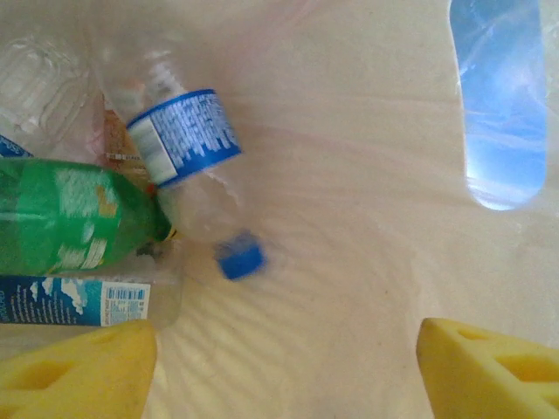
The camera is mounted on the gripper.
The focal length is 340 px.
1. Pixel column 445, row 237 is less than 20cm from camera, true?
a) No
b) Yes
b
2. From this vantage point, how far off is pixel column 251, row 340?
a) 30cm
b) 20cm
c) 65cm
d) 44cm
b
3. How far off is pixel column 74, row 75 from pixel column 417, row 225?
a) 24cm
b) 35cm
a
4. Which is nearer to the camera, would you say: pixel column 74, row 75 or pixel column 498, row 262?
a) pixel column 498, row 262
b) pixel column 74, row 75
a
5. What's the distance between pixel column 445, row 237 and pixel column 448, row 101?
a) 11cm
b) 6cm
b
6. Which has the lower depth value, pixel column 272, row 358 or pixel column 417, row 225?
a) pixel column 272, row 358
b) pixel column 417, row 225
b
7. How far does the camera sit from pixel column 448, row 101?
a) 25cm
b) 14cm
b
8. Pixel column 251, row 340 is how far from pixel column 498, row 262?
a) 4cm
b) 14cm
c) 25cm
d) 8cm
b
